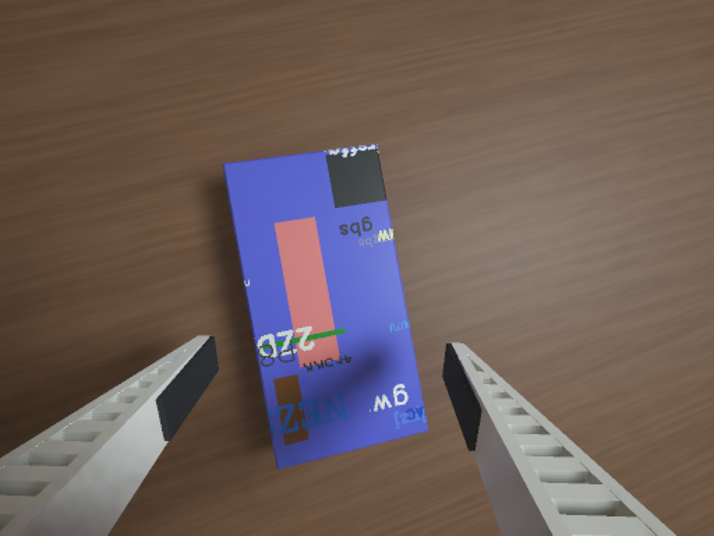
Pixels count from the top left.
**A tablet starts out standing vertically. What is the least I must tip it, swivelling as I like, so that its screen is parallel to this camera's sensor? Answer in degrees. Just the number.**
82

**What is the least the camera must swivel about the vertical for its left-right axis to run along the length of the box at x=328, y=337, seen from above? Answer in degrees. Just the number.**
80

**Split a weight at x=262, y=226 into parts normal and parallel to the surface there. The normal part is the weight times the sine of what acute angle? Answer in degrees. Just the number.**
90

